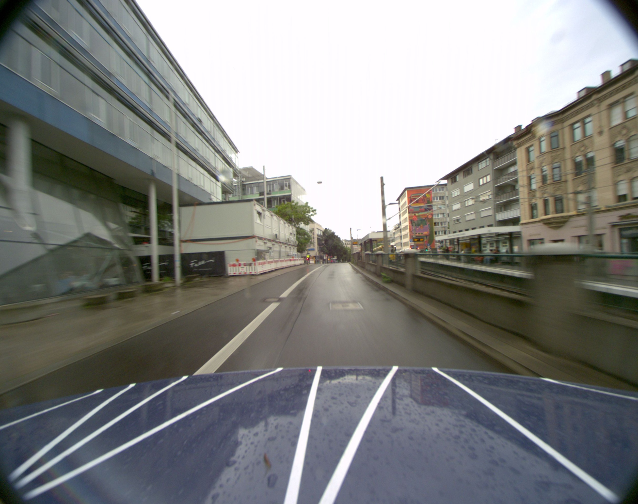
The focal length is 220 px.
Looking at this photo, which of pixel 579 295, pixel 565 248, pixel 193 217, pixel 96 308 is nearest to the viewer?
pixel 579 295

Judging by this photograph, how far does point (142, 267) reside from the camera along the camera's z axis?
16.7 meters

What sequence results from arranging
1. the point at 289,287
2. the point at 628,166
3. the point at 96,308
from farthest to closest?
the point at 628,166
the point at 289,287
the point at 96,308

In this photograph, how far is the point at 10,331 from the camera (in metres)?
5.45

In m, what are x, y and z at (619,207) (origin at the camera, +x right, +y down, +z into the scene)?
(27.76, -4.33, 20.75)

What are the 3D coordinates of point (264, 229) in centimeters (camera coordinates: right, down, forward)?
(-481, -218, 1933)

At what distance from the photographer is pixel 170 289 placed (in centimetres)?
1210

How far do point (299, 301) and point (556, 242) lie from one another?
115 ft

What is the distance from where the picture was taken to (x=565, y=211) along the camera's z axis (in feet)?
82.4

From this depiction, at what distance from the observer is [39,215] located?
9.79 metres

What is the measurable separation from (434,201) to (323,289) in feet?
243

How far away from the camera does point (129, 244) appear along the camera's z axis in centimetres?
1510

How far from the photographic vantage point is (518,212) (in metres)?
31.2

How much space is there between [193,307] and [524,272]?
8.24 metres

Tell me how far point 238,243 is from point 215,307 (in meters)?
10.6

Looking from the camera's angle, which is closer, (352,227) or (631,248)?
(631,248)

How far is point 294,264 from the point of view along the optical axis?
30362 mm

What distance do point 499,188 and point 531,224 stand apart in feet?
27.0

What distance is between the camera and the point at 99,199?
45.6ft

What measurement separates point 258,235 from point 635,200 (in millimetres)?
32715

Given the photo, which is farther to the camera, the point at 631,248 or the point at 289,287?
the point at 631,248

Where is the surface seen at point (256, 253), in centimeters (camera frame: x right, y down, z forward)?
(-486, -5, 1712)

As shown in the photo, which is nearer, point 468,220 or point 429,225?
point 468,220
